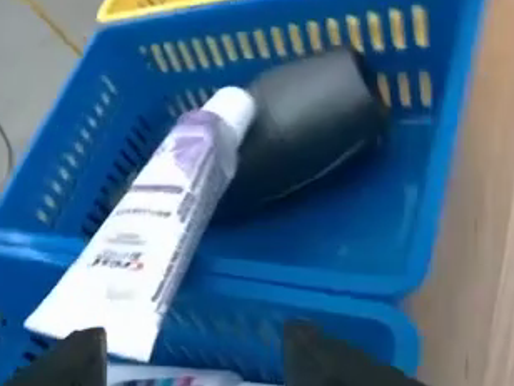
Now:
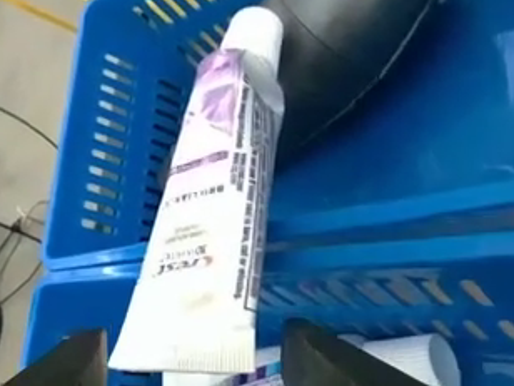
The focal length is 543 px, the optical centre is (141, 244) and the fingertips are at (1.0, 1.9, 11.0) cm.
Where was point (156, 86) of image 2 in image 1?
[133, 118]
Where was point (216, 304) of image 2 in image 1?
[133, 301]
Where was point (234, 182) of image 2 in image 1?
[179, 214]
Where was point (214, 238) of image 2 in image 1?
[149, 250]
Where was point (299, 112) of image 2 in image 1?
[245, 182]
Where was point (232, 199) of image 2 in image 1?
[174, 226]
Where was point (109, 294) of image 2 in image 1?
[35, 276]
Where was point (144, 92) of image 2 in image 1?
[121, 120]
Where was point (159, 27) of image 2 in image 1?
[154, 72]
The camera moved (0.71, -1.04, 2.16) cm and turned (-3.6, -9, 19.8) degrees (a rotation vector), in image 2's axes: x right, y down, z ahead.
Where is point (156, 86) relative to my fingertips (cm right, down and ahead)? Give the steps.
Match in image 1: (133, 118)
Lens distortion: small, but there's too little parallax to triangulate reliably
Estimated depth ≈ 23.0 cm
Right of the camera = (x - centre x) · depth / focal length = (156 - 141) · 23.0 / 543 = 0.6 cm
Down from the camera = (y - centre y) · depth / focal length = (86 - 244) · 23.0 / 543 = -6.7 cm
From the fingertips = (right, down, depth) - fingertips = (0.6, -6.7, 23.0) - (1.0, 1.9, 11.0) = (-0.4, -8.6, 12.0) cm
Would the fingertips close on that exact spot? no
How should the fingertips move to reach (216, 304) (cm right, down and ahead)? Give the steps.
Match in image 1: (133, 301)
Lens distortion: small
Corrected for the turn = (133, 301) rotated by (3.6, 9, -19.8) degrees = (231, 252)
Parallax in y = 252 - 304 = -52 px
Pixels from centre = 252 - 244 = 8 px
Depth = (focal length · move down - pixels from centre · move ahead) / parallax = (543 · (-1.04) - 8 · 2.16) / (-52) = (-564.72 - 17.28) / (-52) = -582 / (-52) = 11.2 cm
Right of the camera = (x - centre x) · depth / focal length = (216 - 141) · 11.2 / 543 = 1.5 cm
Down from the camera = (y - centre y) · depth / focal length = (304 - 244) · 11.2 / 543 = 1.2 cm
From the fingertips = (right, down, depth) - fingertips = (1.5, 1.2, 11.2) - (1.0, 1.9, 11.0) = (0.5, -0.7, 0.2) cm
Would the fingertips close on that exact spot? yes
